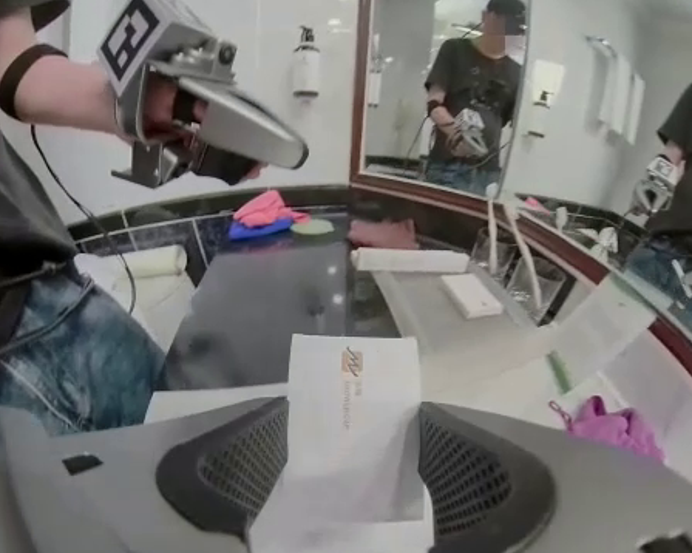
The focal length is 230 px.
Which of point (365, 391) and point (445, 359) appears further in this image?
point (445, 359)

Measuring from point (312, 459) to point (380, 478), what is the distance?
0.035 meters

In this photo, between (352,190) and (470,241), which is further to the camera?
(352,190)

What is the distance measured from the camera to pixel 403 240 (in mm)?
534

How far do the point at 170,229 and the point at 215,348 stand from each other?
0.544 metres

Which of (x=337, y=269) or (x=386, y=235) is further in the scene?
(x=386, y=235)

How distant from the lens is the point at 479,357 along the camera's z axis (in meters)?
0.238

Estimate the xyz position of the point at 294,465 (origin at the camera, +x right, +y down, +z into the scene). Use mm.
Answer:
(-27, 96, 97)

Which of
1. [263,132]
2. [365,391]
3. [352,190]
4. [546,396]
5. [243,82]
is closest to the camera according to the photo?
[365,391]

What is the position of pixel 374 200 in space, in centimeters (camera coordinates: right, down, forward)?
(7.9, -21.4, 62.8)

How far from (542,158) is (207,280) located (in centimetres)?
117.9

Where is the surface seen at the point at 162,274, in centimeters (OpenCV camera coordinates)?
(-55.6, -1.0, 60.6)

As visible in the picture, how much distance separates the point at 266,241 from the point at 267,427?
508 mm

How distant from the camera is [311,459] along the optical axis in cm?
9.8

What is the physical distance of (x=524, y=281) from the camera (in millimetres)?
325

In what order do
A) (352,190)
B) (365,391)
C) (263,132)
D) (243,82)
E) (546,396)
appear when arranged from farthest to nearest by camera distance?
(352,190) → (243,82) → (546,396) → (263,132) → (365,391)

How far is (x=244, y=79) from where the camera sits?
0.441 m

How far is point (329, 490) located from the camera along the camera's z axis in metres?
0.092

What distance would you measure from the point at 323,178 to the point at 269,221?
0.200m

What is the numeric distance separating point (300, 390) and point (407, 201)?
0.553 meters

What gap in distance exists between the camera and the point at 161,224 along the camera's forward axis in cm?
59.5

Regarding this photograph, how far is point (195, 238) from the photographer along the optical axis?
64.9 centimetres

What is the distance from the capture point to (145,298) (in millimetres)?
543
